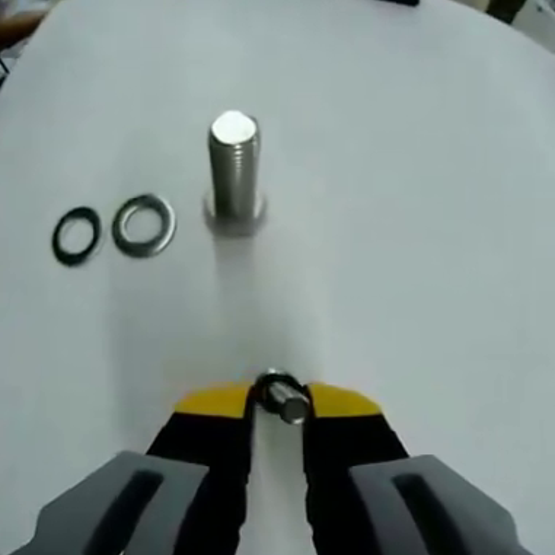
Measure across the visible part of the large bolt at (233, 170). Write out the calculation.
Physical size: about 1.8 cm
Opposite edges: (211, 170), (258, 170)
Size in pixels = 258 - 211 = 47 px
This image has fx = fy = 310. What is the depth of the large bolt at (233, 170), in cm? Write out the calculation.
Depth = focal length * physical size / size in pixels = 310 * 1.8 / 47 = 11.9 cm
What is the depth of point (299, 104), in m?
0.193
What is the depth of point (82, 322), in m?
0.134
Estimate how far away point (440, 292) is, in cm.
15.6
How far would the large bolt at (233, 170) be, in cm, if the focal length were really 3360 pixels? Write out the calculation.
Depth = focal length * physical size / size in pixels = 3360 * 1.8 / 47 = 128.7 cm
